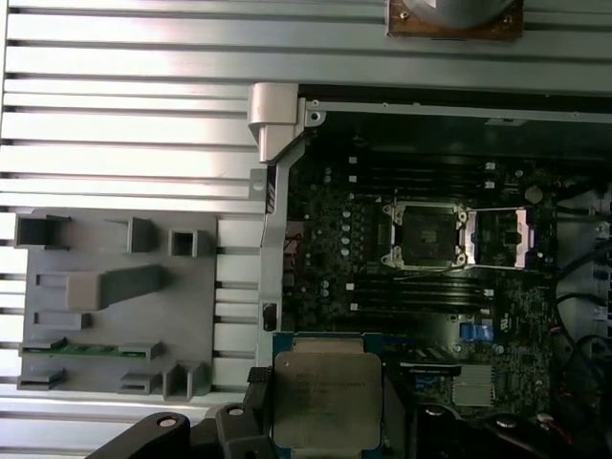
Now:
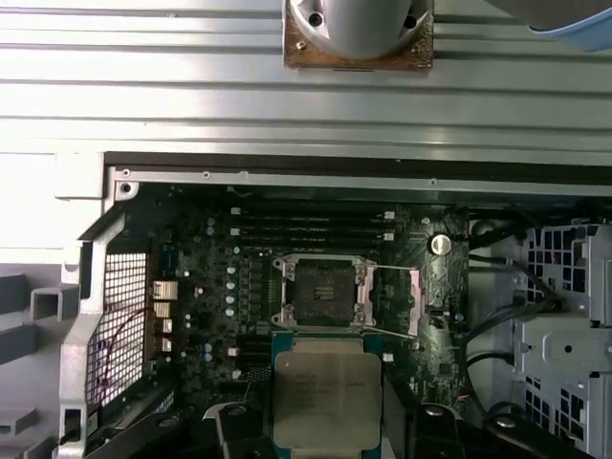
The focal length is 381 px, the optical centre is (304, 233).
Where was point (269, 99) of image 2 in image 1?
[372, 65]
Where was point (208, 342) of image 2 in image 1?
[325, 280]
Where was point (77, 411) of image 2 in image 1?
[274, 305]
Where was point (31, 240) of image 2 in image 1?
[153, 189]
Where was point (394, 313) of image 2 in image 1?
[490, 255]
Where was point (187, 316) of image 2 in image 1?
[307, 255]
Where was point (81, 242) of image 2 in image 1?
[266, 165]
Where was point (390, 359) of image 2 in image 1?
[491, 293]
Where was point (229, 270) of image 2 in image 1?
[344, 214]
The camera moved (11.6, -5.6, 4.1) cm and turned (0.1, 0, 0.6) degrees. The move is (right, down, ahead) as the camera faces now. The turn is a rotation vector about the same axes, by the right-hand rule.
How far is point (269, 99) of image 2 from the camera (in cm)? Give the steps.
In image 1: (372, 65)
Lens distortion: small
With the camera's turn undone = (372, 65) rotated by (-0.1, 0, -0.6) degrees = (370, 65)
Disparity in x = 370 - 269 = 101 px
Pixels from centre = 370 - 304 = 66 px
Depth = (focal length * move right - pixels from centre * move ahead) / disparity = (381 * 11.6 - 66 * 4.1) / 101 = (4419.6 - 270.6) / 101 = 4149 / 101 = 41.1 cm
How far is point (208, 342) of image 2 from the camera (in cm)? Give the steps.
In image 1: (325, 280)
Lens distortion: small
With the camera's turn undone = (325, 280) rotated by (-0.1, 0, -0.6) degrees = (325, 280)
Disparity in x = 325 - 208 = 117 px
Pixels from centre = 325 - 304 = 21 px
Depth = (focal length * move right - pixels from centre * move ahead) / disparity = (381 * 11.6 - 21 * 4.1) / 117 = (4419.6 - 86.1) / 117 = 4333.5 / 117 = 37.0 cm
